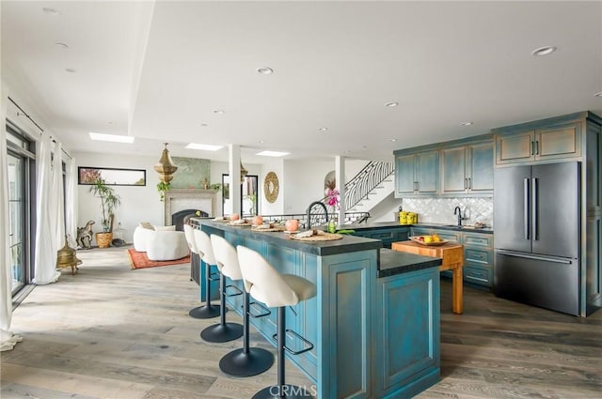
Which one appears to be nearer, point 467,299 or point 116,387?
point 116,387

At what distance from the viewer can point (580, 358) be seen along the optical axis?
2.49 m

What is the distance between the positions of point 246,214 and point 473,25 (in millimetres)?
9847

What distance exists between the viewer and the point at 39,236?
175 inches

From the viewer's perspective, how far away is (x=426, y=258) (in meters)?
2.20

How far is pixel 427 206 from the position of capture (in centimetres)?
592

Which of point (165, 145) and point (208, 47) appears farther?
point (165, 145)

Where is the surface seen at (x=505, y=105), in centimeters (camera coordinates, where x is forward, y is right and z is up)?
(320, 226, 104)

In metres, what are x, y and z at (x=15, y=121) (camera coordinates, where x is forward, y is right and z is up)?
(3.81, -3.75, 1.03)

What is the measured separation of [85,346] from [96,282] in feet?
8.37

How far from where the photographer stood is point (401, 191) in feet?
19.9

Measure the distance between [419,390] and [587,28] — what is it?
257 cm

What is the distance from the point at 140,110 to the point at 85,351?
8.29 feet

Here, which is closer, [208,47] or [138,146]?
[208,47]

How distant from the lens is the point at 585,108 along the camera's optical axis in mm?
3293

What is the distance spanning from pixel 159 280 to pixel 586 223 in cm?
610

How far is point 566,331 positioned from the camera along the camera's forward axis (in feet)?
9.89

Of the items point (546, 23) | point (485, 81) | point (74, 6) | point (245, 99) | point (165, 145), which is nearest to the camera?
point (546, 23)

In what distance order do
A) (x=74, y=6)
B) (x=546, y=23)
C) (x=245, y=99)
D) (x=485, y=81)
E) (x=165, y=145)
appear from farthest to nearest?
(x=165, y=145) → (x=245, y=99) → (x=485, y=81) → (x=74, y=6) → (x=546, y=23)

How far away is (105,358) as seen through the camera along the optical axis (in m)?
2.53

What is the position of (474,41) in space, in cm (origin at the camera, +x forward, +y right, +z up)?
(189, 113, 103)

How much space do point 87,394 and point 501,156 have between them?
17.2 feet

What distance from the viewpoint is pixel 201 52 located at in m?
2.03
